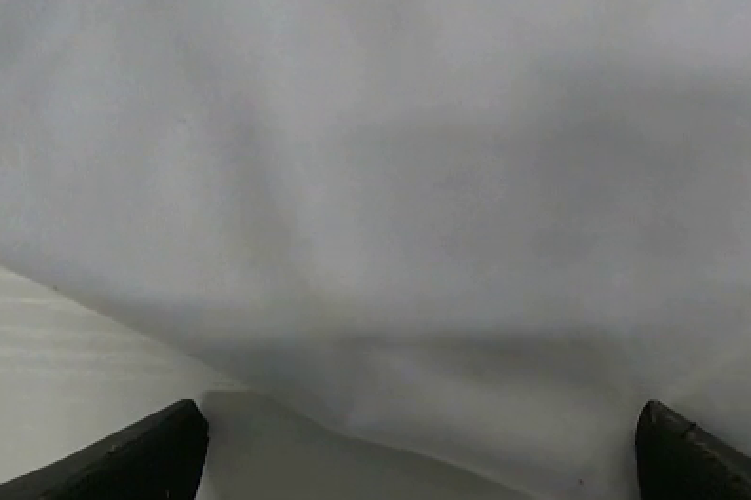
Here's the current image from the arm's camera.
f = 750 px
For the fingertips to be even with the cloth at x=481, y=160, the arm must advance 35 millimeters.
Measured against the claw, the cloth lies right.
